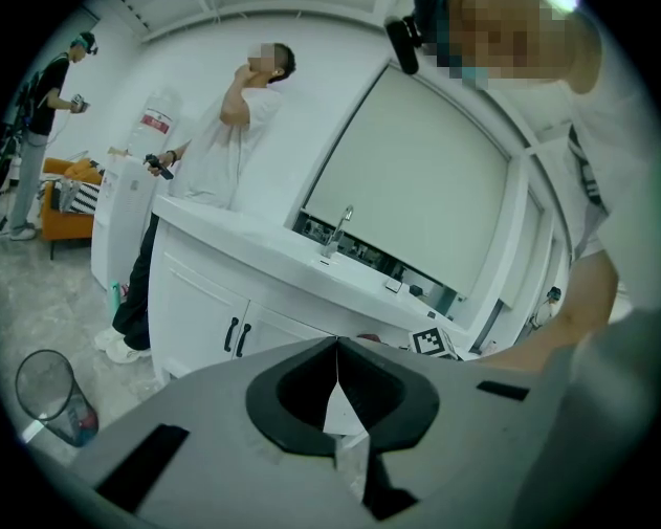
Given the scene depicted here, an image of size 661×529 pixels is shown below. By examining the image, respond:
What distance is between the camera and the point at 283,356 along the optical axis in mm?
78

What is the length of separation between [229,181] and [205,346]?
69.7 centimetres

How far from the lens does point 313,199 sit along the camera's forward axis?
92.0cm

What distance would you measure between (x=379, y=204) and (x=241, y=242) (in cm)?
87.4

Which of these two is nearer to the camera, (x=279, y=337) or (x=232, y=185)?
(x=279, y=337)

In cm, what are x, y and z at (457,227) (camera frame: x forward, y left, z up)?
(98.5, -95.5, 27.4)

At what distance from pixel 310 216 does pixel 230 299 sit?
0.725 metres

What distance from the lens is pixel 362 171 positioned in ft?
2.958

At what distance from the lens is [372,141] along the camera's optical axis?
87.2 centimetres

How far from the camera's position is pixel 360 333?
1.271 feet

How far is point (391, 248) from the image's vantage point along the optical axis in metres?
0.983

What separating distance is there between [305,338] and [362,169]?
98.7cm

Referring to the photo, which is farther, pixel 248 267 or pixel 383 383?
pixel 248 267

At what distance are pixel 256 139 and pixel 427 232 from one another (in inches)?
46.36

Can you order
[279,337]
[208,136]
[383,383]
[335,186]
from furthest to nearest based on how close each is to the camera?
1. [335,186]
2. [208,136]
3. [279,337]
4. [383,383]

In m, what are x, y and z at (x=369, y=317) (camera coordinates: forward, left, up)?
(0.381, -0.097, -0.135)

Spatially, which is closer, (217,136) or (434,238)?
(217,136)

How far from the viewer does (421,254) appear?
1.000 metres

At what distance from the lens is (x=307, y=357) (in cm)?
7.8

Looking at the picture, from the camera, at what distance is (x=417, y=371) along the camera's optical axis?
0.062m

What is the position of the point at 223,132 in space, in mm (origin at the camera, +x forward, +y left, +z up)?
(476, 456, 558)

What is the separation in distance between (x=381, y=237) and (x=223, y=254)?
87.2cm

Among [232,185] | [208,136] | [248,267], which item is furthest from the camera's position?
[232,185]
